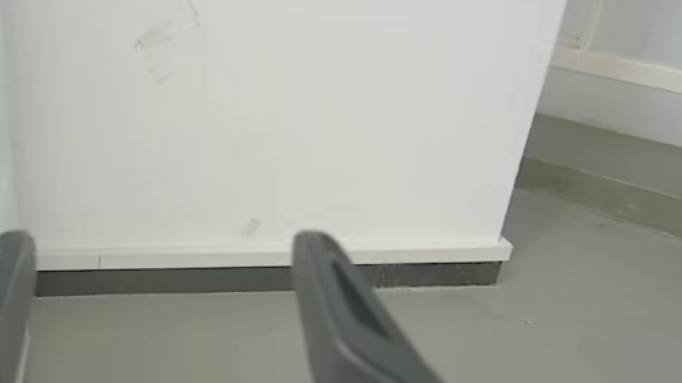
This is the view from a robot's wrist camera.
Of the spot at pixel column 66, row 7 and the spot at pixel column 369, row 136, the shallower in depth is the spot at pixel column 66, row 7.
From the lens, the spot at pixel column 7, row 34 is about 72.1cm away.
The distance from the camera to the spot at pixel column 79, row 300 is 88.8cm.
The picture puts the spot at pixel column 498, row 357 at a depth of 94.1cm.
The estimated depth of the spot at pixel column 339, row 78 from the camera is 87.0cm.
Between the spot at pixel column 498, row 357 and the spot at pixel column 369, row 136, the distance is 33.8cm.
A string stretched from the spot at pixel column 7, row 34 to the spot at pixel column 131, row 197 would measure 26.6cm.
